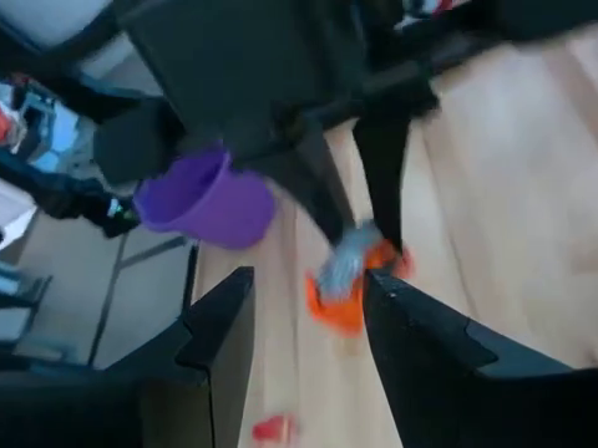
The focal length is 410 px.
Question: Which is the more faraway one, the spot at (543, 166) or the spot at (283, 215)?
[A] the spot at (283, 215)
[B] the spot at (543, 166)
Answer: [A]

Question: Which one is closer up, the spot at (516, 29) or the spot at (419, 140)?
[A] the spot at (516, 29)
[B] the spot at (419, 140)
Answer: [A]

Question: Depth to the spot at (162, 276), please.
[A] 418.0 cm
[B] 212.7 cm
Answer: [B]

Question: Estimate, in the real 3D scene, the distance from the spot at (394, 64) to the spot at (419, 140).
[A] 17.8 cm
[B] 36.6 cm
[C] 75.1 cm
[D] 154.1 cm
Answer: [B]

